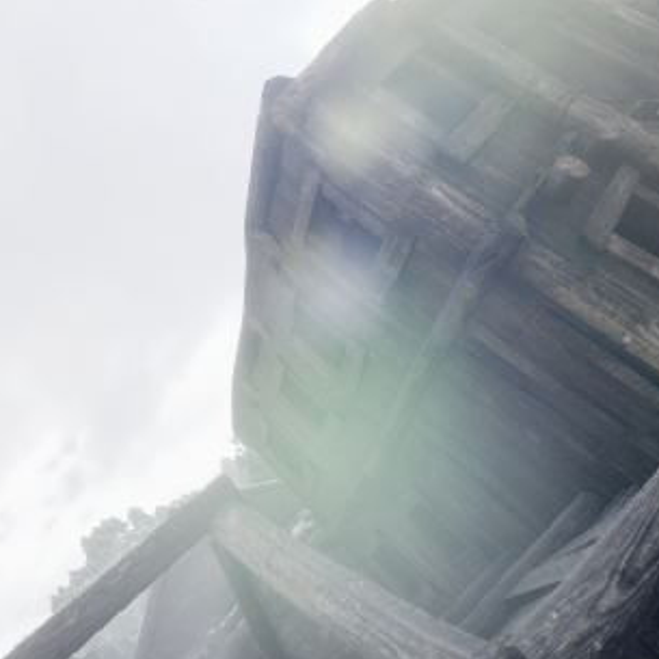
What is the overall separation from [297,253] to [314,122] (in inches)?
85.7

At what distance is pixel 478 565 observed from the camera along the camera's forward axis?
10.4 m

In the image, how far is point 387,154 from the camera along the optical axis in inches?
260

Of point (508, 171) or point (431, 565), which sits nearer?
point (508, 171)

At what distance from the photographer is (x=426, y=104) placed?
10.00 meters

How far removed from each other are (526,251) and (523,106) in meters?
2.26

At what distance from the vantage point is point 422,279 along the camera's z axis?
734cm

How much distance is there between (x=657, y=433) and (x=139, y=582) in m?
5.74

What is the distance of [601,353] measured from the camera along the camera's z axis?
6176 mm

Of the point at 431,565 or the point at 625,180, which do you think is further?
the point at 431,565

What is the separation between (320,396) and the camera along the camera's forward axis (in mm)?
10936

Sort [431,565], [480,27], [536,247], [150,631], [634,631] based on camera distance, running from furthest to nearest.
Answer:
[150,631] > [431,565] > [480,27] > [536,247] > [634,631]

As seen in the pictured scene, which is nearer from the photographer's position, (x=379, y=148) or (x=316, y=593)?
(x=316, y=593)

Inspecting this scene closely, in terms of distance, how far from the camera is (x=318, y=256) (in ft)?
27.5

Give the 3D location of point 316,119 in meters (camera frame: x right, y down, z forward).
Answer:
(-0.12, -2.18, 6.85)

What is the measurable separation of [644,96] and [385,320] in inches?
258

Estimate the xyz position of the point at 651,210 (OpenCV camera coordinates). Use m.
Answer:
(3.29, -1.23, 6.85)

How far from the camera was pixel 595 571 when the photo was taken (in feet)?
14.4

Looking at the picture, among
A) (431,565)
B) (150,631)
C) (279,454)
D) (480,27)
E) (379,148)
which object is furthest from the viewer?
(150,631)

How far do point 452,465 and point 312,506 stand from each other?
551 cm

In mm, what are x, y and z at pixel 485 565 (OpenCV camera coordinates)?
(2162, 3107, 10219)

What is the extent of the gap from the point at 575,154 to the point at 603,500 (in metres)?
3.45

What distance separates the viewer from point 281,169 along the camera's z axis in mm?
7797
